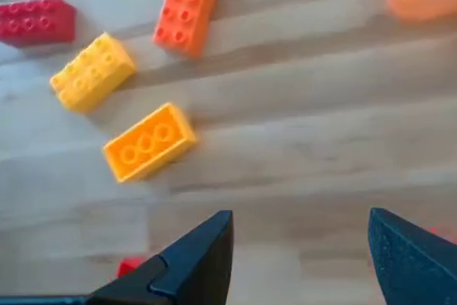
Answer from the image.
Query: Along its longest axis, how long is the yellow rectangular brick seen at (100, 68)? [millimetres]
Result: Probably 67 millimeters.
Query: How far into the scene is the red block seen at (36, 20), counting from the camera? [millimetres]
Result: 293 millimeters from the camera.
